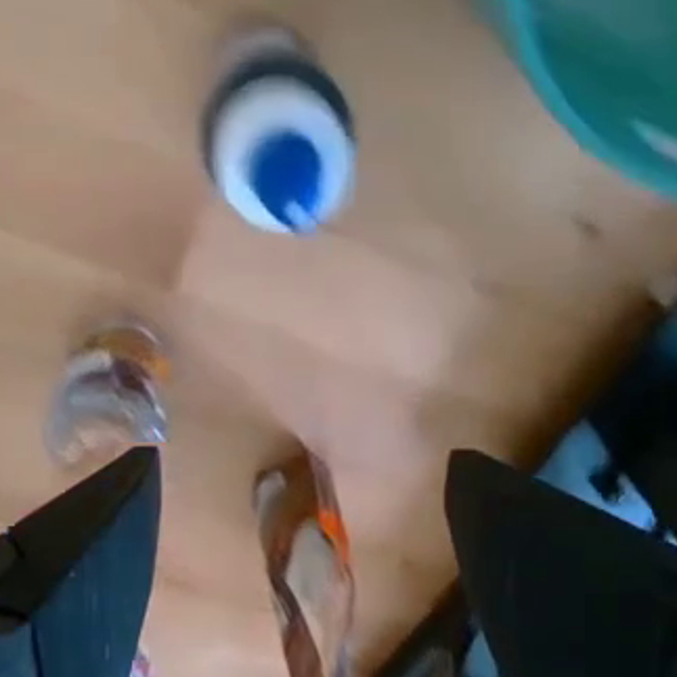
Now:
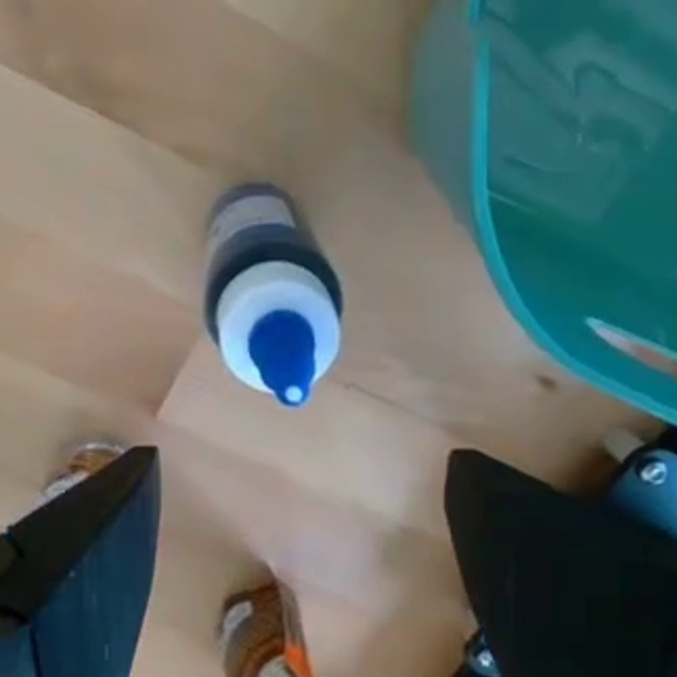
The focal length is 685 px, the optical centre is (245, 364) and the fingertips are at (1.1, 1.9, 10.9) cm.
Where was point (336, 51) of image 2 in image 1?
out of view
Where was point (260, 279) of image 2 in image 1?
[262, 99]
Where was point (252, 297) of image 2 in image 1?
[252, 119]
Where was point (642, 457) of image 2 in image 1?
out of view
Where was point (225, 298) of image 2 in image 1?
[222, 126]
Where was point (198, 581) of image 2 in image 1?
[227, 459]
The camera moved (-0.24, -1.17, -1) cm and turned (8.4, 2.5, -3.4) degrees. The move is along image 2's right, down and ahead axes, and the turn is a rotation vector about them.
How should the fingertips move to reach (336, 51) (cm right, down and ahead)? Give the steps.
Match in image 1: out of view, so can't triangulate
Estimated depth ≈ 20.9 cm
Right of the camera = (x − centre x) × depth / focal length = (336 − 245) × 20.9 / 685 = 2.8 cm
Down from the camera = (y − centre y) × depth / focal length = (51 − 364) × 20.9 / 685 = -9.5 cm
From the fingertips = (right, down, depth) − fingertips = (2.8, -9.5, 20.9) − (1.1, 1.9, 10.9) = (1.7, -11.4, 10.0) cm
Would the fingertips close on that exact spot? no
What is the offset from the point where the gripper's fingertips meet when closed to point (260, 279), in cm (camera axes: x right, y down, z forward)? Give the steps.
Match in image 1: (262, 99)
Lens distortion: small
Corrected for the turn = (262, 99) rotated by (-8.4, -2.5, 3.4) degrees = (244, 210)
Parallax in y = 210 − 279 = -69 px
Pixels from centre = 210 − 364 = -154 px
Depth = (focal length × move down − pixels from centre × move ahead) / parallax = (685 × (-1.17) − (-154) × (-1)) / (-69) = (-801.45 − 154) / (-69) = -955.45 / (-69) = 13.8 cm
Right of the camera = (x − centre x) × depth / focal length = (260 − 245) × 13.8 / 685 = 0.3 cm
Down from the camera = (y − centre y) × depth / focal length = (279 − 364) × 13.8 / 685 = -1.7 cm
From the fingertips = (right, down, depth) − fingertips = (0.3, -1.7, 13.8) − (1.1, 1.9, 10.9) = (-0.8, -3.6, 2.9) cm
Would the fingertips close on that exact spot? no
